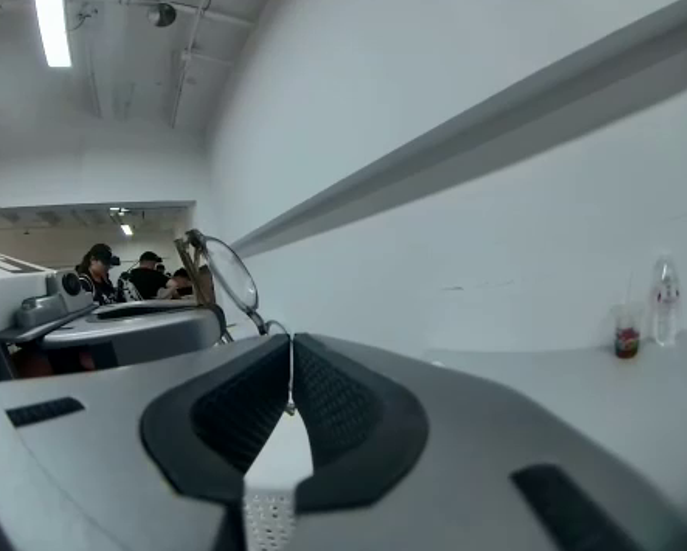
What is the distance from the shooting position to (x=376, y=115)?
30.35 inches

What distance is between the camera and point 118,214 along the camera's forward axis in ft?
10.842

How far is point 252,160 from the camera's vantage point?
1.636 meters

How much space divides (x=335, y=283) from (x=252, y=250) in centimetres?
128.8

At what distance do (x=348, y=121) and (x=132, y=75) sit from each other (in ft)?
8.747

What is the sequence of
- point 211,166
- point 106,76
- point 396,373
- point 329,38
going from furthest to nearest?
1. point 211,166
2. point 106,76
3. point 329,38
4. point 396,373

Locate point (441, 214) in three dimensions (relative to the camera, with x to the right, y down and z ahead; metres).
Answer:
(0.362, -0.207, 0.837)

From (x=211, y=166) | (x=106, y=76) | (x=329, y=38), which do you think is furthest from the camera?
(x=211, y=166)

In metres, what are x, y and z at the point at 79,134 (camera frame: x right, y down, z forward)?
(-3.261, -1.630, 1.405)

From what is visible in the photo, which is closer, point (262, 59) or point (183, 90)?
point (262, 59)

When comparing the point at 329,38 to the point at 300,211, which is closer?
the point at 329,38

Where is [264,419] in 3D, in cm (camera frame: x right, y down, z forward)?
(-3.1, 6.4, 9.5)

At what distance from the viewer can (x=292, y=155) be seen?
1227 mm

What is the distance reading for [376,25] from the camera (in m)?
0.618

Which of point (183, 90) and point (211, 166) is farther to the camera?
point (211, 166)

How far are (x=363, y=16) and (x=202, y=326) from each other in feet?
3.986

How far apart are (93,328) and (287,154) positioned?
55.37 inches

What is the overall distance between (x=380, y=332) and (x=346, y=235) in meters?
0.510

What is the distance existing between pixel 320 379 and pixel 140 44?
114.66 inches

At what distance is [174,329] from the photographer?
4.22 inches

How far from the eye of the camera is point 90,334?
0.262ft

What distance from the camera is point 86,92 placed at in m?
1.137

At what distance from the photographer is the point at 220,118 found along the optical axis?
2.076 metres
